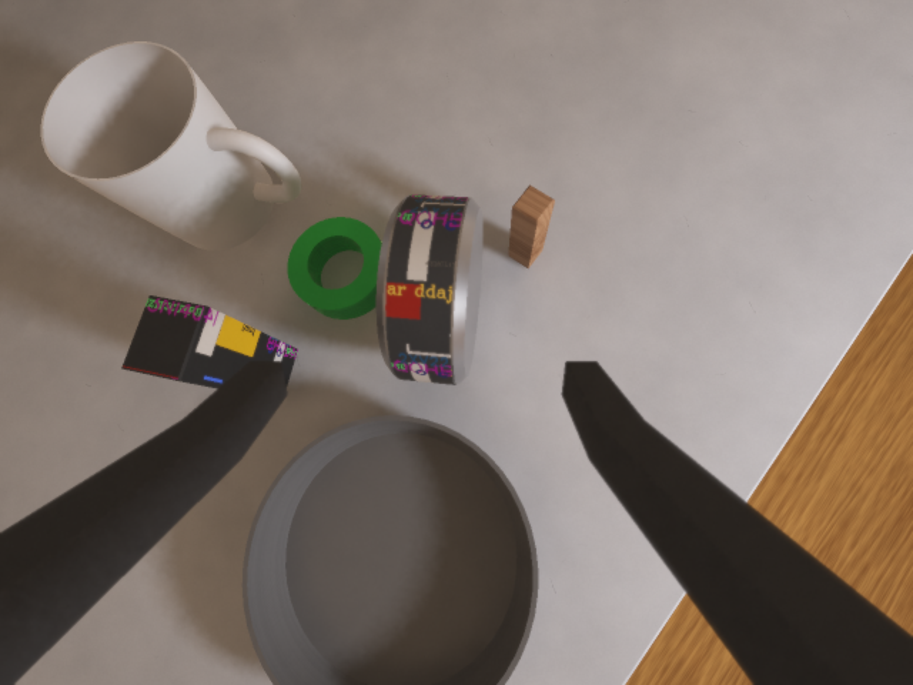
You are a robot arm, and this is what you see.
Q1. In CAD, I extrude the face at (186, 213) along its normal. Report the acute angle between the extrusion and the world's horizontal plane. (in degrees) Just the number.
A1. 3

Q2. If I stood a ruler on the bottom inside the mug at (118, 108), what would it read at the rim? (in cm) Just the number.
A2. 7.4

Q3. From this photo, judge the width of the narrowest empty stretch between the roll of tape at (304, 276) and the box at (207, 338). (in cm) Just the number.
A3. 2.4

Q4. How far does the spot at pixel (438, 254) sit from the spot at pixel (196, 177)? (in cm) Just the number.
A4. 13.8

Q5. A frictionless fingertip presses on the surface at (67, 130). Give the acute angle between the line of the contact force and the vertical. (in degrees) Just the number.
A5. 89

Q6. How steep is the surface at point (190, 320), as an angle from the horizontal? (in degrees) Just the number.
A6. 1

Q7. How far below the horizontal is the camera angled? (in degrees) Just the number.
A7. 76

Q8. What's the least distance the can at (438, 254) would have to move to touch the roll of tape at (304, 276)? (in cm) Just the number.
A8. 1.8

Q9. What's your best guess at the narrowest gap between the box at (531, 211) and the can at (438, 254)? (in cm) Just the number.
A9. 1.4

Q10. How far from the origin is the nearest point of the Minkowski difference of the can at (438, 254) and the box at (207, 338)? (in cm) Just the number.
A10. 6.6

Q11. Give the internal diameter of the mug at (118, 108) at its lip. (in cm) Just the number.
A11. 7.4

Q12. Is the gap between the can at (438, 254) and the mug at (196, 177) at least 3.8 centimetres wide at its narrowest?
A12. yes

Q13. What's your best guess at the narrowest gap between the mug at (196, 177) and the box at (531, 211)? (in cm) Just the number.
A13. 11.5

